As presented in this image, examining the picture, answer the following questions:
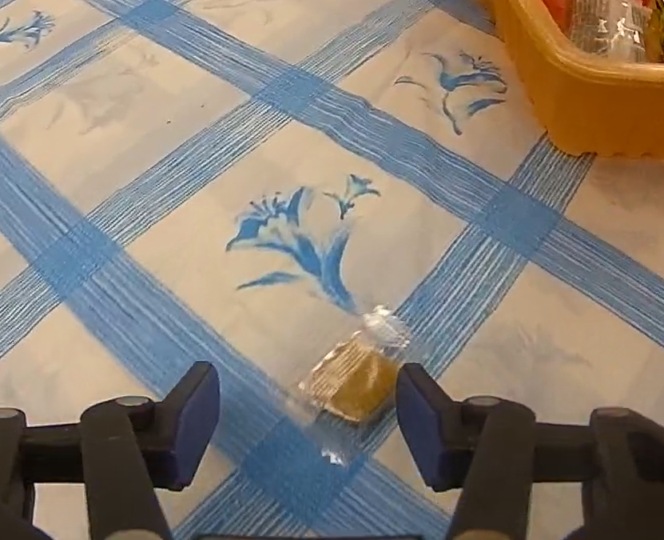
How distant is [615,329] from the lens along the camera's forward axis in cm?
19.4

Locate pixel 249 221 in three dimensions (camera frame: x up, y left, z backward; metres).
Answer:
(0.018, 0.030, -0.218)

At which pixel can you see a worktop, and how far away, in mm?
(85, 140), 241 mm

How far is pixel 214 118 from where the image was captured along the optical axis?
24.8 centimetres

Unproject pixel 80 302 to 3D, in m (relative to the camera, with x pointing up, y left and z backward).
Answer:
(-0.012, 0.088, -0.197)

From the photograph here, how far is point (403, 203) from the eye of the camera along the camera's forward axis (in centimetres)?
22.3

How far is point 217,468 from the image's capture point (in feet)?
0.549

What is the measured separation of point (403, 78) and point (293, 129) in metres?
0.061

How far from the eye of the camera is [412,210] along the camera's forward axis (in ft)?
0.726

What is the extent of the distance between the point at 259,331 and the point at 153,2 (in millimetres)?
219

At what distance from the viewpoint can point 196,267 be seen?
0.206 m

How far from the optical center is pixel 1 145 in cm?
24.0

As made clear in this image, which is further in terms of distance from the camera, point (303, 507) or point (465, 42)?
point (465, 42)

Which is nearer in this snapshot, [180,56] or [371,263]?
[371,263]

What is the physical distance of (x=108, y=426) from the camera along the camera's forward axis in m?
0.092

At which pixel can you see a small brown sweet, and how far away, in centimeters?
[353,384], 17.2 centimeters

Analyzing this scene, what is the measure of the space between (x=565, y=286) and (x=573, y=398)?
0.043 m

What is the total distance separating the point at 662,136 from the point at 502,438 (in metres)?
0.192

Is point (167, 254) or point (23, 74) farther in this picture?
point (23, 74)
